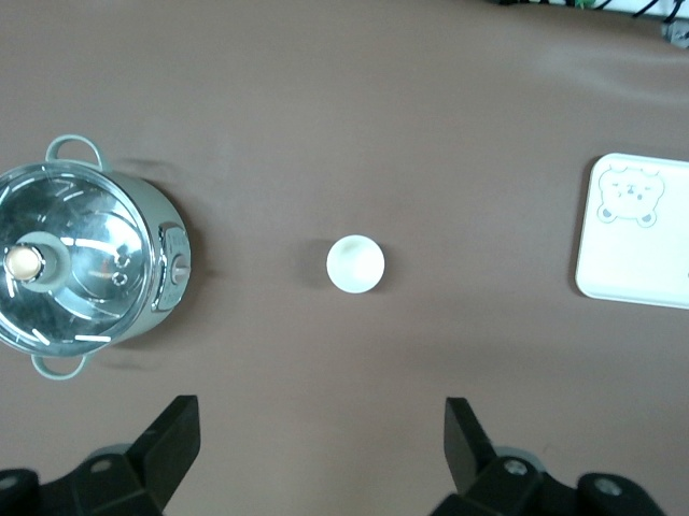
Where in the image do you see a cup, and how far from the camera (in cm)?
[355, 264], 57.9 cm

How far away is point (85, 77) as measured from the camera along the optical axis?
62.5 cm

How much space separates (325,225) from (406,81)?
250mm

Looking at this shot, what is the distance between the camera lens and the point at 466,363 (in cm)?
65.3

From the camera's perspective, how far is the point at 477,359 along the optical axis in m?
0.65

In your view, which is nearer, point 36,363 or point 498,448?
point 36,363

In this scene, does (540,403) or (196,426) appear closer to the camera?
(196,426)

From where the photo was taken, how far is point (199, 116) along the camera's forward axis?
630 millimetres

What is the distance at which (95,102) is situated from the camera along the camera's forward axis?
24.70 inches

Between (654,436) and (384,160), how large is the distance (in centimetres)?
61.3

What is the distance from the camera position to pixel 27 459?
2.159ft

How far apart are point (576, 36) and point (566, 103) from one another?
0.10 meters

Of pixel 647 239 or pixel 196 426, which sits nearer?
pixel 196 426

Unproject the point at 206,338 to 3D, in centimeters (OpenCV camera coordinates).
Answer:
(-22.1, 11.8, 64.9)

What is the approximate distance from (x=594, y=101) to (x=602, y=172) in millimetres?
109

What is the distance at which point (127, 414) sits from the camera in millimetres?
655

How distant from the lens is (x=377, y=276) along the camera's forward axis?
57.0cm

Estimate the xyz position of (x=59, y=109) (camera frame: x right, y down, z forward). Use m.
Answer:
(-0.437, -0.233, 0.627)
